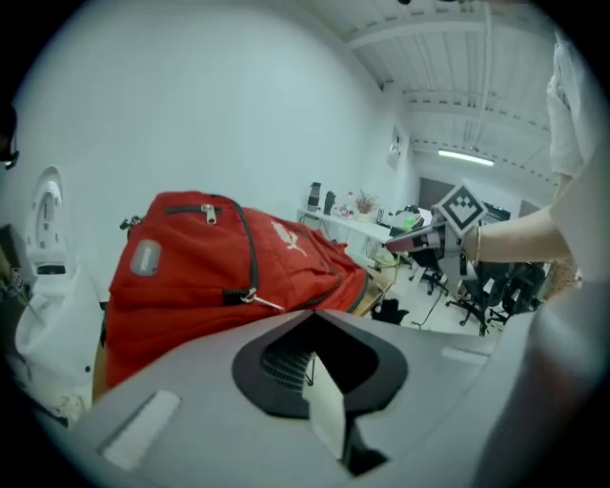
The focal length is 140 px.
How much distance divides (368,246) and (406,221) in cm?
62.5

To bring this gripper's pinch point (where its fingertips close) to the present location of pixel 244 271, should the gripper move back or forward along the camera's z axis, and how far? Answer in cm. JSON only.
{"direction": "forward", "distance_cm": 3.6}

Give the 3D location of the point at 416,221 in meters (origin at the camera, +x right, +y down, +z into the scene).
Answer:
(1.403, -0.277, 1.608)

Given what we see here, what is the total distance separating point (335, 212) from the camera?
1.211 m

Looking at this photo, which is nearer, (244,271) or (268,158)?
(244,271)

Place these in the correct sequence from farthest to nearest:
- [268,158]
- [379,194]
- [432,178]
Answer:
1. [432,178]
2. [379,194]
3. [268,158]

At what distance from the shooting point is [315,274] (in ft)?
0.728

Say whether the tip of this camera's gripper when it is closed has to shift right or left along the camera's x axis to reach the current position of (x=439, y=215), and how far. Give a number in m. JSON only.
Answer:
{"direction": "right", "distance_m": 0.225}

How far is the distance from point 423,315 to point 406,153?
8.398 ft

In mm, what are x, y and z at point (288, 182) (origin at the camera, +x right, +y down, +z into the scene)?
(-158, -484, 1097)

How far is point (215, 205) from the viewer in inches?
8.27

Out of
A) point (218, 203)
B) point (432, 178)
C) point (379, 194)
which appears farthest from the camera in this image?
point (432, 178)

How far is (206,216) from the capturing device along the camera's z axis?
18.3 centimetres

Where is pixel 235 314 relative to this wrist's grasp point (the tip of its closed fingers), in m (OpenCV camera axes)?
(-0.073, 0.011, 0.005)

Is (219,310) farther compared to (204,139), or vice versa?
(204,139)

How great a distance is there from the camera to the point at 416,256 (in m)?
0.242

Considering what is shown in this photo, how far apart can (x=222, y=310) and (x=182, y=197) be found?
0.197m

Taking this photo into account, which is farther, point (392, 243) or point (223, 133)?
point (223, 133)

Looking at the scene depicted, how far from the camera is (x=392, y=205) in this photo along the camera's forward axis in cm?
226.0

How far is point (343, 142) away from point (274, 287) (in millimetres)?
1628

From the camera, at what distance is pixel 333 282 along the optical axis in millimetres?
250

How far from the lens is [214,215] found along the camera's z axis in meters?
0.191

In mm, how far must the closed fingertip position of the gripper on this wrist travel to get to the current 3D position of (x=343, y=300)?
155

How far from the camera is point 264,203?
1031 millimetres

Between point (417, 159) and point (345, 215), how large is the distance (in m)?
3.971

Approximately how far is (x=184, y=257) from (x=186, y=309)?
5.3cm

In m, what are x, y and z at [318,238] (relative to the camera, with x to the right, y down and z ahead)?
(0.034, -0.013, 0.447)
